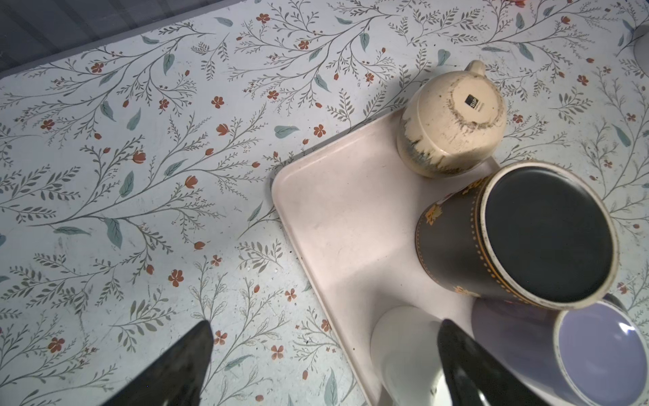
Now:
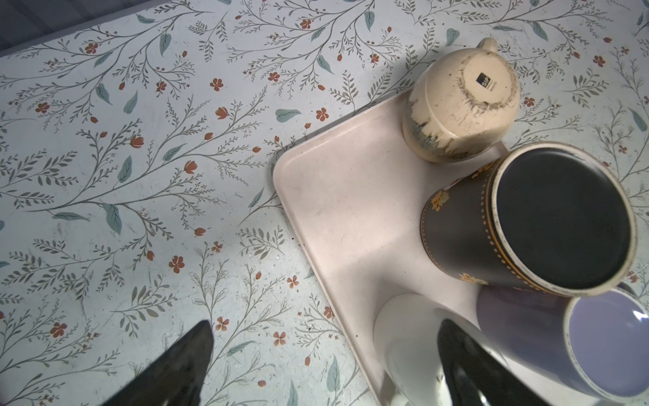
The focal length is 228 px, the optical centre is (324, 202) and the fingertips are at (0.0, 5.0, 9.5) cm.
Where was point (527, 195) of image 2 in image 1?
[514, 212]
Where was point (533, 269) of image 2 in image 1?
[522, 283]
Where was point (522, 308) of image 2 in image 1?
[515, 320]
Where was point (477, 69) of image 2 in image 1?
[465, 91]
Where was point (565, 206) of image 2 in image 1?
[550, 222]
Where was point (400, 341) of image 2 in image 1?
[396, 354]
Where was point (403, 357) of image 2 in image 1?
[400, 370]
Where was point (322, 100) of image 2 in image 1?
[319, 117]
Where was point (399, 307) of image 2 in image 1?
[395, 320]
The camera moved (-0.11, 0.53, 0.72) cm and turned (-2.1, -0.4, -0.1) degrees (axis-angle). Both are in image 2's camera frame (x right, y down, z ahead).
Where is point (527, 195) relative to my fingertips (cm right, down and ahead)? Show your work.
Match in image 1: (514, 212)
Lens distortion: small
Without the rotation = (514, 212) rotated by (2.1, 0.4, 0.1) degrees = (517, 204)
Shift in x = 517 - 527 = -10 px
Pixels from centre = 517 - 324 = 193 px
Depth = (focal length × move right - pixels from centre × move ahead) / shift = (228 × (-0.11) - 193 × 0.72) / (-10) = (-25.08 - 138.96) / (-10) = -164.04 / (-10) = 16.4 cm
Right of the camera = (x - centre x) × depth / focal length = (527 - 324) × 16.4 / 228 = 14.6 cm
Down from the camera = (y - centre y) × depth / focal length = (195 - 202) × 16.4 / 228 = -0.5 cm
Offset = (right, down, depth) - fingertips = (14.6, -0.5, 16.4) - (0.0, 5.0, 9.5) = (14.6, -5.5, 6.9) cm
Between the fingers? no
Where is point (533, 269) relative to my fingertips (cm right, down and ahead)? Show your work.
Match in image 1: (522, 283)
Lens distortion: small
Without the rotation = (522, 283) rotated by (2.1, 0.4, 0.1) degrees = (522, 275)
Shift in x = 522 - 533 = -11 px
Pixels from centre = 522 - 324 = 198 px
Depth = (focal length × move right - pixels from centre × move ahead) / shift = (228 × (-0.11) - 198 × 0.72) / (-11) = (-25.08 - 142.56) / (-11) = -167.64 / (-11) = 15.2 cm
Right of the camera ≈ 14.0 cm
Down from the camera ≈ 4.2 cm
Offset = (right, down, depth) - fingertips = (14.0, 4.2, 15.2) - (0.0, 5.0, 9.5) = (14.0, -0.8, 5.7) cm
Between the fingers? no
